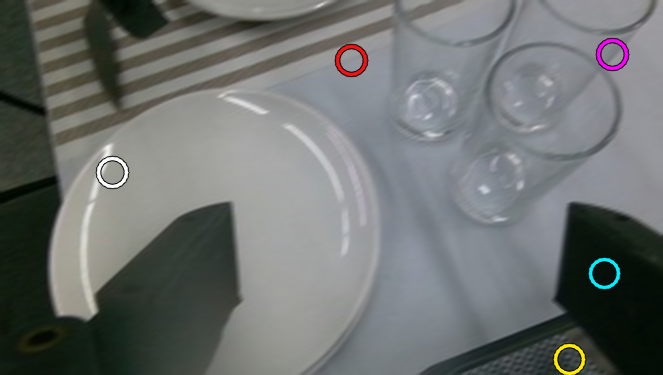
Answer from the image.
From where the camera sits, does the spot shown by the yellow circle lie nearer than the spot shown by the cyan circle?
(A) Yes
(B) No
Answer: (B) No
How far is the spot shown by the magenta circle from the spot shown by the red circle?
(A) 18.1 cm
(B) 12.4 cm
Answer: (A) 18.1 cm
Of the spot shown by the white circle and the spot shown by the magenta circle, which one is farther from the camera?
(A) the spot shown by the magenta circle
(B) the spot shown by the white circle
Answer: (B) the spot shown by the white circle
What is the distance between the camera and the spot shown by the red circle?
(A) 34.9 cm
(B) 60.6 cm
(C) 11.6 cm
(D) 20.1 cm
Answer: (A) 34.9 cm
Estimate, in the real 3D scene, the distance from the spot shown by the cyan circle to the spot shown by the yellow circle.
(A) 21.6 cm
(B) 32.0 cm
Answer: (A) 21.6 cm
